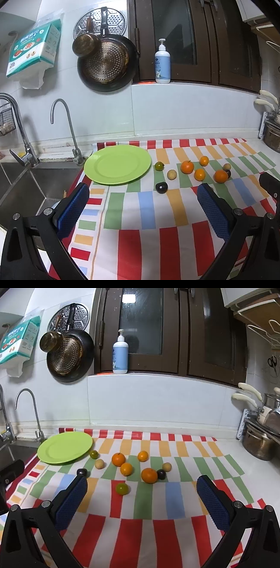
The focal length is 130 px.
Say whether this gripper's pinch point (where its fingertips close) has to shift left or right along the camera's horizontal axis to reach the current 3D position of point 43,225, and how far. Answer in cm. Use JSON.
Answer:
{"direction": "left", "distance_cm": 5.8}

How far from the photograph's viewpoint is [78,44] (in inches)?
11.81

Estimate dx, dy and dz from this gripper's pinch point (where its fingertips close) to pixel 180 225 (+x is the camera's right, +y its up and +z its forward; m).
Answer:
(0.077, -0.130, 0.087)

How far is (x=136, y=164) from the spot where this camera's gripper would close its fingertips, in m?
0.292

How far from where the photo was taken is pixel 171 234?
0.200 meters

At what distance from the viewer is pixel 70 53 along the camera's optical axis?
0.386 m

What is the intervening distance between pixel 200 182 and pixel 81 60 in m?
0.549

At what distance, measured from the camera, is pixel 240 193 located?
25.7 centimetres

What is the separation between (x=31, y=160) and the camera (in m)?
0.458

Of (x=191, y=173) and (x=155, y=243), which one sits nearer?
(x=155, y=243)

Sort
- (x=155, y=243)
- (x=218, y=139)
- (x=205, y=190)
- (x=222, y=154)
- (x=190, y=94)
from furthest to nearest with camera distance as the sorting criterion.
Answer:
(x=218, y=139) > (x=190, y=94) > (x=222, y=154) > (x=155, y=243) > (x=205, y=190)

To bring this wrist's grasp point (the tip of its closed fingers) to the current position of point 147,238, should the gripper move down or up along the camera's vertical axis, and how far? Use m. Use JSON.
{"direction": "down", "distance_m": 0.142}

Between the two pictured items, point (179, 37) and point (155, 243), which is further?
point (179, 37)

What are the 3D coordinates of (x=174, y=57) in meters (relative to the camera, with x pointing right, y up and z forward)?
(0.148, 0.363, 0.487)

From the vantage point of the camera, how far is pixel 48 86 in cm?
43.3

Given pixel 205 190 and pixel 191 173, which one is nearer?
pixel 205 190

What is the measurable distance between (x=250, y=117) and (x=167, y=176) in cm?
58.5

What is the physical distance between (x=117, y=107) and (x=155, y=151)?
225mm

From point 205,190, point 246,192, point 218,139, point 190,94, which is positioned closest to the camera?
point 205,190

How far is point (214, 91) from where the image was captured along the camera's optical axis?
0.470 meters

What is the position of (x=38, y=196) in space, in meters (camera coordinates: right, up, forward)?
(-0.503, -0.273, 0.464)

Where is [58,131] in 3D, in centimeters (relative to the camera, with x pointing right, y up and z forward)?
(-37.3, 4.2, 52.3)

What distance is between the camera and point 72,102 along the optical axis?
473mm

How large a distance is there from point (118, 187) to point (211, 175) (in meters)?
0.272

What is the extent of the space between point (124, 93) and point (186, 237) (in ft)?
1.569

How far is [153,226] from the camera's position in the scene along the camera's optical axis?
0.222 metres

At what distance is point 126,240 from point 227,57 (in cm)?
80.0
